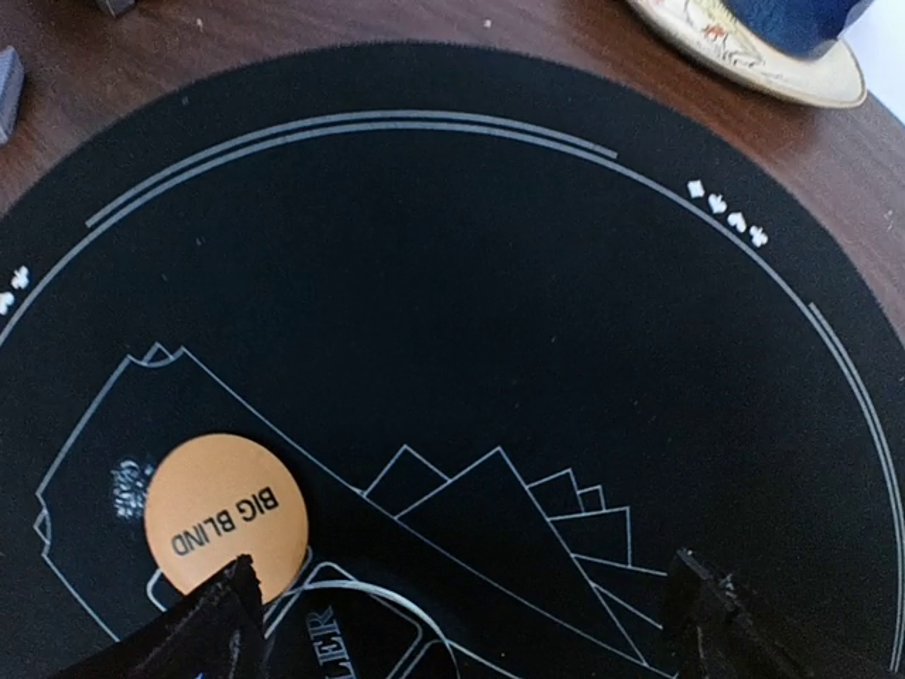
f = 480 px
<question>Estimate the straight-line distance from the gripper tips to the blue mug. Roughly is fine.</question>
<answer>Approximately 311 mm.</answer>
